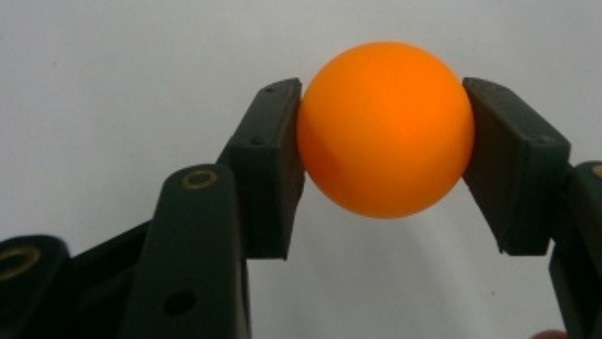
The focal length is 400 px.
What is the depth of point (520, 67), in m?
0.172
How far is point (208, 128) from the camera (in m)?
0.169
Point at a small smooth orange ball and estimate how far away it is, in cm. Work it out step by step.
Position in the image: (383, 122)
Edge pixels: (324, 68), (446, 190)
Apparent size = √((446 - 324)² + (190 - 68)²) = 173 px
Physical size ≈ 4.1 cm
Distance = focal length × physical size / apparent size = 400 × 4.1 / 173 = 9.5 cm
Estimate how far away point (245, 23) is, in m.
0.178
